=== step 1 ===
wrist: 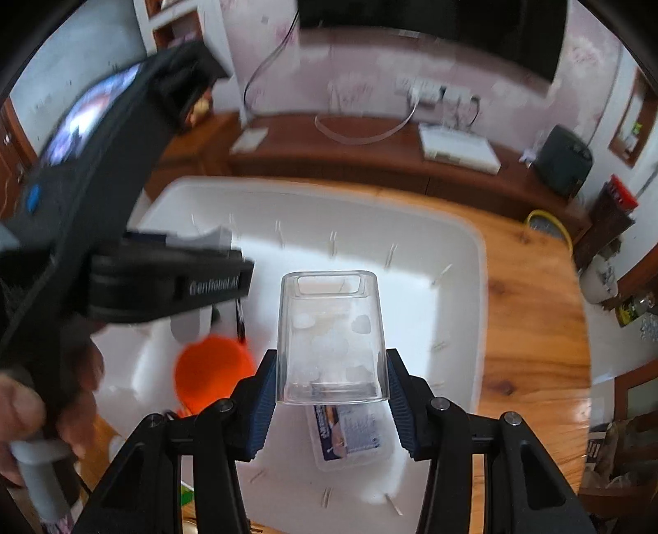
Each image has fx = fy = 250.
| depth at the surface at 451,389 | 15.7 centimetres. |
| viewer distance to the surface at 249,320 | 23.9 centimetres. |
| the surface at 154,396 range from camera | 20.1 centimetres. |
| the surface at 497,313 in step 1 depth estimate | 23.5 centimetres. |
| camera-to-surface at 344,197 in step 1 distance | 19.7 centimetres. |
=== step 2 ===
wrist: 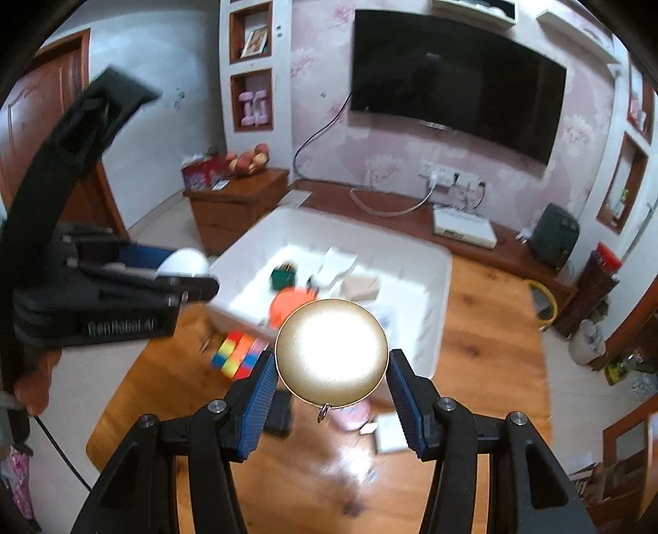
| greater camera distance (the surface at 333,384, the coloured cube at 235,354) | The coloured cube at 235,354. |
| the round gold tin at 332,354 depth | 10.9 centimetres. |
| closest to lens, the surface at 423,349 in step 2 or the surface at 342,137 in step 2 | The surface at 423,349 in step 2. |
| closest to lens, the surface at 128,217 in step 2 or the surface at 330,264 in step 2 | The surface at 330,264 in step 2. |
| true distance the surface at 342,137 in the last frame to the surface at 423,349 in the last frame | 128.4 centimetres. |
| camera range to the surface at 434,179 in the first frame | 82.7 centimetres. |
